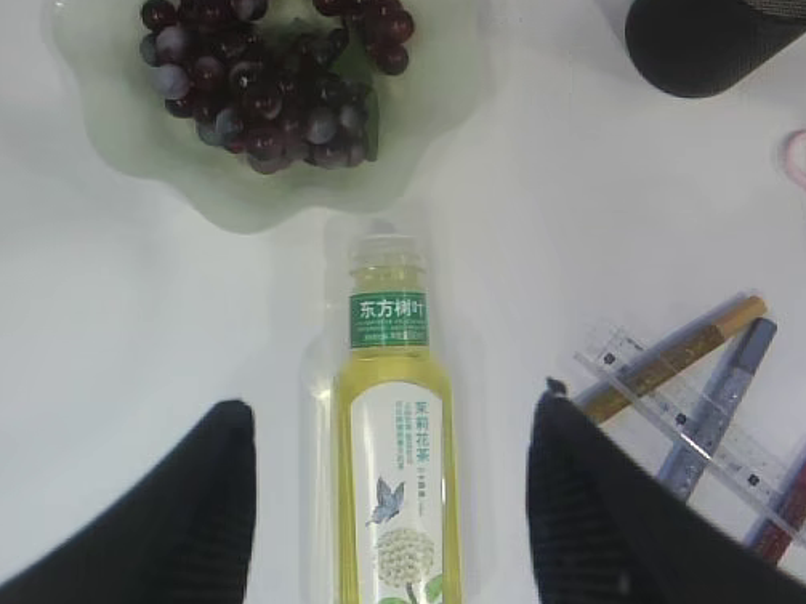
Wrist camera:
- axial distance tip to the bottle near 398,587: 0.179 m
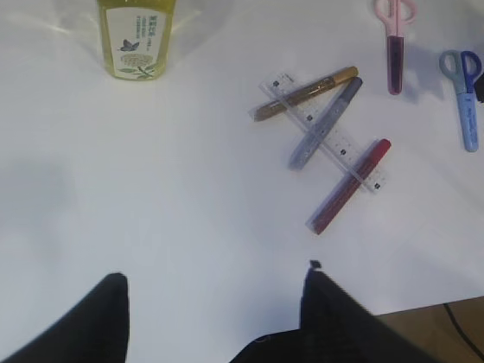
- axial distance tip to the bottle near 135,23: 0.242 m
